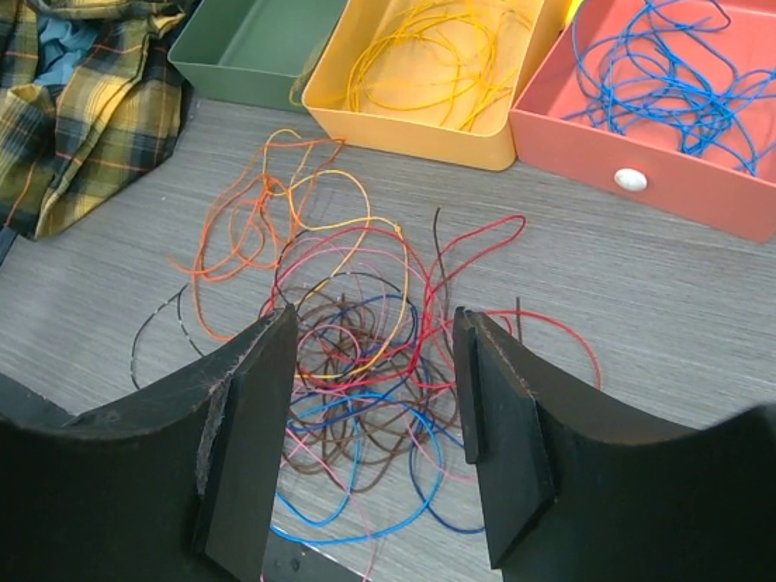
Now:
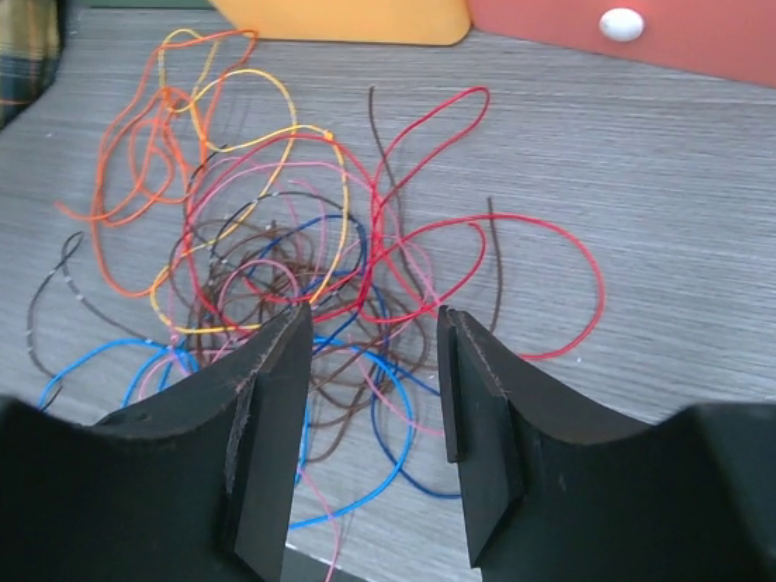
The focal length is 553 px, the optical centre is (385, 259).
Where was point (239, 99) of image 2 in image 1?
[324, 191]
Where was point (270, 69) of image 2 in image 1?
[352, 170]
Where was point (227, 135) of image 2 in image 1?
[310, 219]
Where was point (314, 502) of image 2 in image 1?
[355, 525]
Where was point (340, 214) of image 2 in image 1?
[399, 295]
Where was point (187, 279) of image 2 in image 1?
hidden
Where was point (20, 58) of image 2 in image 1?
[150, 135]
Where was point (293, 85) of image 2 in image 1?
[369, 185]
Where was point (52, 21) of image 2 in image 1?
[177, 108]
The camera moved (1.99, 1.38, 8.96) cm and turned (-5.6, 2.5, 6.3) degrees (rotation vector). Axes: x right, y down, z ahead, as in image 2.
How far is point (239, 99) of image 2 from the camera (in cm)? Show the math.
Same point in image 1: (324, 191)
Lens distortion: small
Without the rotation = (324, 191) rotated by (5.6, -2.5, -6.3) degrees = (288, 143)
Disparity in x = 288 − 239 = 49 px
Pixels from centre = 288 − 385 = -97 px
Depth = (focal length × move right − pixels from centre × move ahead) ÷ disparity = (553 × 1.99 − (-97) × 8.96) ÷ 49 = (1100.47 − (-869.12)) ÷ 49 = 1969.59 ÷ 49 = 40.2 cm
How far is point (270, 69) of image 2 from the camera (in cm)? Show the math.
Same point in image 1: (352, 170)
Lens distortion: small
Without the rotation = (352, 170) rotated by (5.6, -2.5, -6.3) degrees = (314, 119)
Disparity in y = 119 − 69 = 50 px
Pixels from centre = 119 − 259 = -140 px
Depth = (focal length × move down − pixels from centre × move ahead) ÷ disparity = (553 × 1.38 − (-140) × 8.96) ÷ 50 = (763.14 − (-1254.4)) ÷ 50 = 2017.54 ÷ 50 = 40.4 cm
